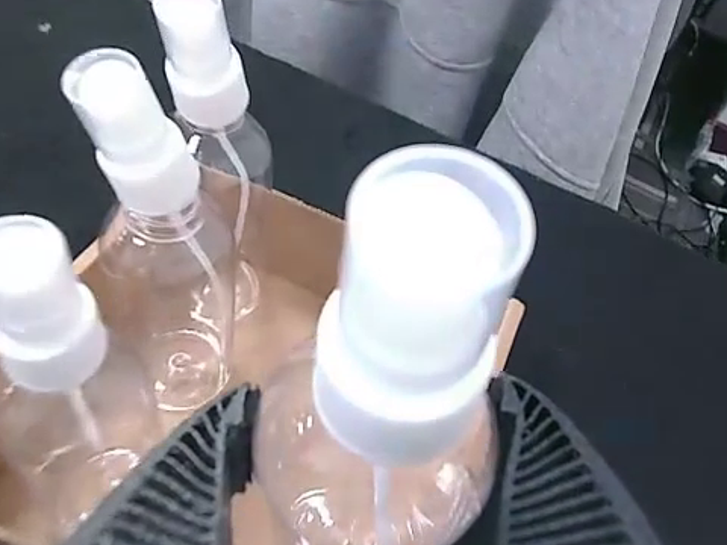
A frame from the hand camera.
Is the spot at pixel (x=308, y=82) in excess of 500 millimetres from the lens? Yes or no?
no
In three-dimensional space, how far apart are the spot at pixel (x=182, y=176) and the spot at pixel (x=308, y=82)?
Roughly 225 millimetres.
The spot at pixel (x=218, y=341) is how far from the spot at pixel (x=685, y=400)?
It comes to 205 millimetres.
